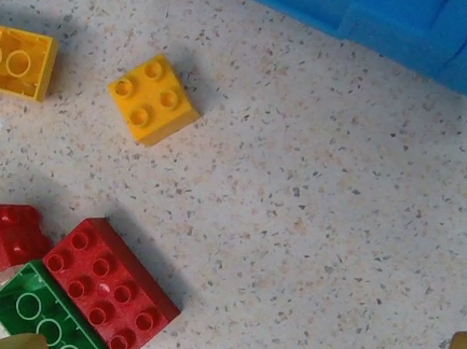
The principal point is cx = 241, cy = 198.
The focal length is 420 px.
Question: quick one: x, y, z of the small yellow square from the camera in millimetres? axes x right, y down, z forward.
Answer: [-42, -47, 198]

